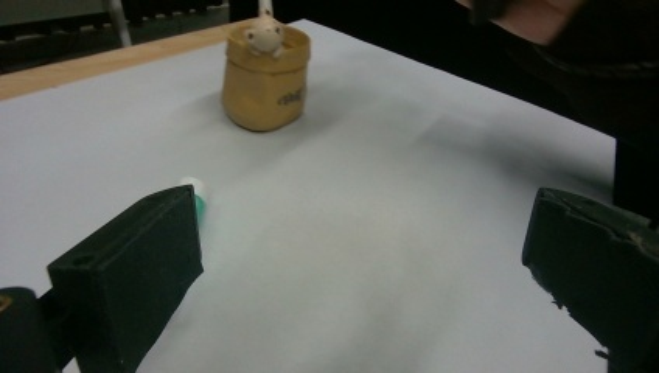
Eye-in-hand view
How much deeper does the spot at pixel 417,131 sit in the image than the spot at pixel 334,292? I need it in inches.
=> ~6 in
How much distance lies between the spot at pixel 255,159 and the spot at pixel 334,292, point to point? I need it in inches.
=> ~6 in
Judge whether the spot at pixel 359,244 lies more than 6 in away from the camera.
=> yes
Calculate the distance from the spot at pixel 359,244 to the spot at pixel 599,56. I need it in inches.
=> ~9 in
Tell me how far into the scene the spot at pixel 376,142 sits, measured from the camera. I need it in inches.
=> ~13 in
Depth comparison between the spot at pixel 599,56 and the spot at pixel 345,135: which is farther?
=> the spot at pixel 345,135
